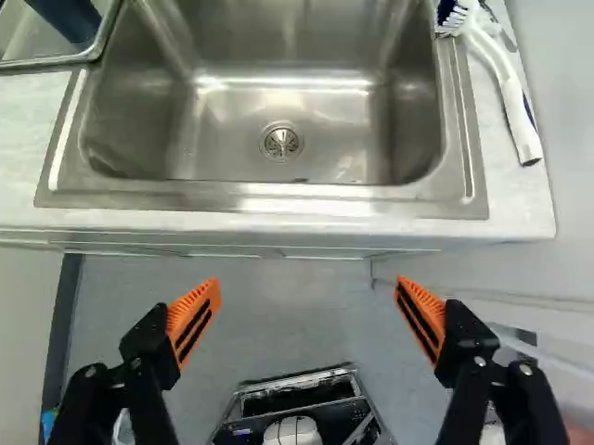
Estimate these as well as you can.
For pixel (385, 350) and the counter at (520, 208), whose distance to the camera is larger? pixel (385, 350)
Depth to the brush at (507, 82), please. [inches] around 11.7 in
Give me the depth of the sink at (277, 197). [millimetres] around 300 mm
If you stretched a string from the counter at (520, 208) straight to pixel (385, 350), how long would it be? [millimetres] around 1017 mm
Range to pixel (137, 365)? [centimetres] around 10.1 cm
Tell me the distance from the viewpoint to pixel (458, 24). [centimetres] around 33.1 cm
